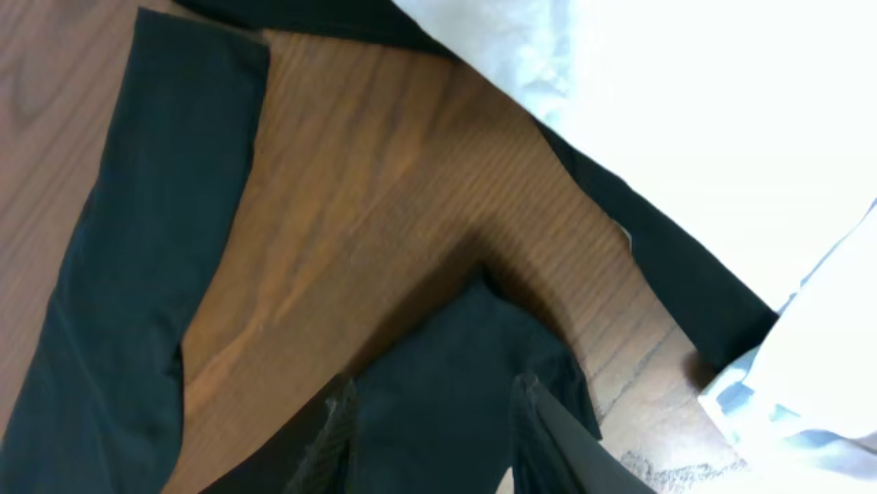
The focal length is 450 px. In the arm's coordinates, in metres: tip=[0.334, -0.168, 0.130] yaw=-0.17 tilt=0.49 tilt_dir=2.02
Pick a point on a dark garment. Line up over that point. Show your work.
Dark garment: at (92, 438)
Going straight down, the gripper lands at: (514, 306)
Gap right in the picture ≈ -0.303 m
Gap up in the picture ≈ -0.116 m
Picture right, in the arm's axes = (cos(yaw), sin(yaw)) = (cos(-0.17), sin(-0.17)) = (0.986, -0.169)
Picture up, in the arm's axes = (-sin(yaw), cos(yaw)) = (0.169, 0.986)
Move = gap right · picture right + gap up · picture up = -0.303 · (0.986, -0.169) + (-0.116) · (0.169, 0.986) = (-0.318, -0.063) m
Target = tip + move = (0.334, -0.168) + (-0.318, -0.063) = (0.016, -0.231) m
Length of the move = √((-0.318)² + (-0.063)²) = 0.324 m
Lined up before moving (within 0.02 m)? 0.324 ≥ 0.02, so no
